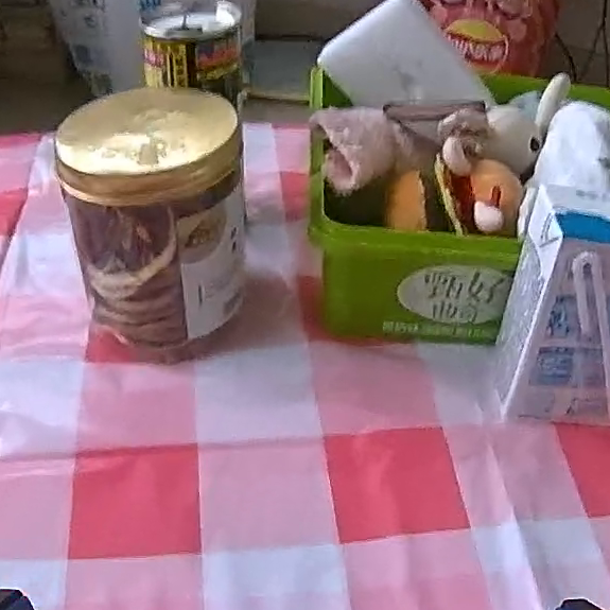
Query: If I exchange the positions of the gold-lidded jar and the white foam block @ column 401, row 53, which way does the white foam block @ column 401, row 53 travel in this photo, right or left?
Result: left
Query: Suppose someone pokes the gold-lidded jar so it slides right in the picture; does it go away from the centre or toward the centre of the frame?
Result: toward the centre
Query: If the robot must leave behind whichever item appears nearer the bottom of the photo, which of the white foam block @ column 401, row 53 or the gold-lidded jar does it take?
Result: the white foam block
